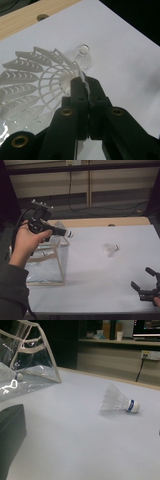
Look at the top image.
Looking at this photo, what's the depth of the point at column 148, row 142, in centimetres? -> 5.5 centimetres
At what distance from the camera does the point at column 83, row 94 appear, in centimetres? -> 9.0 centimetres
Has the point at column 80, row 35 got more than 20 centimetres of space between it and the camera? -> Yep
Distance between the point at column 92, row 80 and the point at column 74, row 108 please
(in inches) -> 1.9 inches
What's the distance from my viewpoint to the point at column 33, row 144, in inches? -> 2.2 inches
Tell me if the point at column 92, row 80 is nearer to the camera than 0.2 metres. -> Yep
